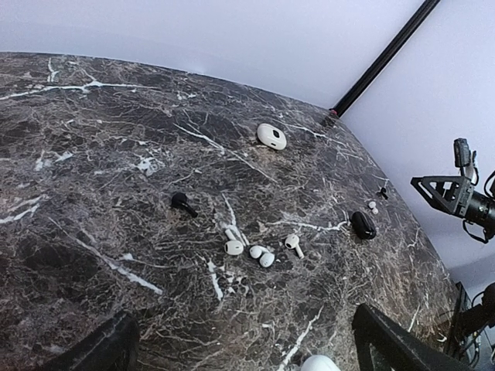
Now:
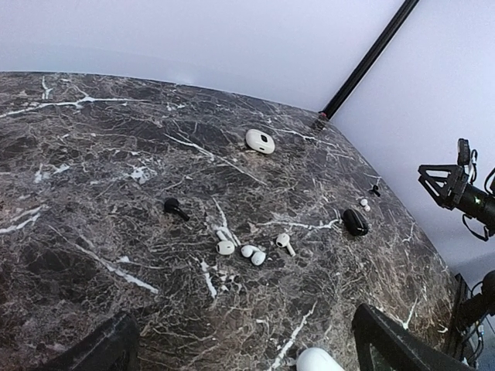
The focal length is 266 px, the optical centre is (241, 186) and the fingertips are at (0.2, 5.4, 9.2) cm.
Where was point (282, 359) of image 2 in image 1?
[286, 365]
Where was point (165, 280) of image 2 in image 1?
[170, 280]
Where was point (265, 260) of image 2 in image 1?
[274, 262]
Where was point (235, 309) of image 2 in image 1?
[241, 313]
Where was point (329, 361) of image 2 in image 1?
[333, 369]
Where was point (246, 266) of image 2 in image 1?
[254, 267]
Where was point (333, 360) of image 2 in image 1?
[337, 367]
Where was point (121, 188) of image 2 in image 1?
[127, 180]
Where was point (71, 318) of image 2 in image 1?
[69, 319]
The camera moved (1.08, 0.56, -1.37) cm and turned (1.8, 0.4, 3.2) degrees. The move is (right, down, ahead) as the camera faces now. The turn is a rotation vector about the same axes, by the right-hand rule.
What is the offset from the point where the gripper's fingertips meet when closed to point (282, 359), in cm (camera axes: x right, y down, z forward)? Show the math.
Same point in image 1: (286, 365)
Lens distortion: too large to triangulate
Estimated depth ≈ 21.7 cm
Right of the camera ≈ 4.0 cm
Down from the camera ≈ 16.6 cm
Offset = (right, down, depth) - fingertips = (4.0, 16.6, 21.7) - (0.2, 5.4, 9.2) = (3.8, 11.2, 12.5) cm
Is that point where the fingertips would close? no
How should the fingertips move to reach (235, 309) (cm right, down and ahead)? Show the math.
Same point in image 1: (241, 313)
Lens distortion: significant, but it mostly cancels in the depth
With the camera's turn undone = (241, 313) rotated by (-1.8, -0.4, -3.2) degrees = (247, 323)
Shift in y = 323 - 309 = 14 px
Pixels from centre = 323 - 186 = 137 px
Depth = (focal length × move down - pixels from centre × move ahead) / shift = (266 × 0.56 - 137 × (-1.37)) / 14 = (148.96 - (-187.69)) / 14 = 336.65 / 14 = 24.0 cm
Right of the camera ≈ -0.6 cm
Down from the camera ≈ 12.0 cm
Offset = (right, down, depth) - fingertips = (-0.6, 12.0, 24.0) - (0.2, 5.4, 9.2) = (-0.8, 6.6, 14.8) cm
Is that point where the fingertips would close? no
